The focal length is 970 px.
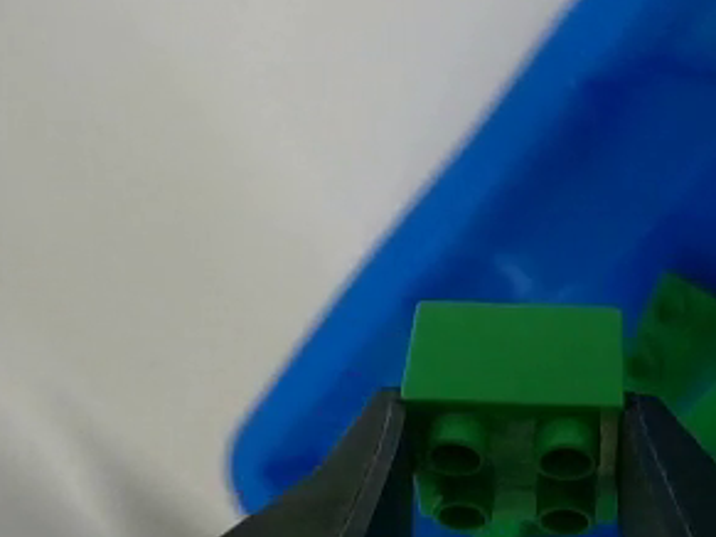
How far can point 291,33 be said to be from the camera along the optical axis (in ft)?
1.118

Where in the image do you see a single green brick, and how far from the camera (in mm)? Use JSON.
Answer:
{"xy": [515, 378], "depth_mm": 128}

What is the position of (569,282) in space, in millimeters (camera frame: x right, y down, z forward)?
(56, 4, 254)

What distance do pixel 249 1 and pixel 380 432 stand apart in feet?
0.870

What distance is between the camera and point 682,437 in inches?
4.42

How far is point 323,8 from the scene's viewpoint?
33.1cm

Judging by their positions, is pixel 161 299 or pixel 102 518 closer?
pixel 161 299

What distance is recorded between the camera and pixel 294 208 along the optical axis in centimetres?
34.1

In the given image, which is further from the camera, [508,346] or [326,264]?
[326,264]

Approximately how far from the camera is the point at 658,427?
0.117m

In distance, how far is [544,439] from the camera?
125 mm

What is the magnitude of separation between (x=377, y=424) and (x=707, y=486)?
0.043 metres

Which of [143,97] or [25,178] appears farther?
[25,178]

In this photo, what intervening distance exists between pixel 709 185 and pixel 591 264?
3.7cm

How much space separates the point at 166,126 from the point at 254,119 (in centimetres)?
4.8

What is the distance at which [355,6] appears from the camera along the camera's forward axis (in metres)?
0.322

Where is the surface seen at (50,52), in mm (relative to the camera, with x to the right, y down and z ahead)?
(-126, -90, 434)

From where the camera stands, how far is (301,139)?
339 mm
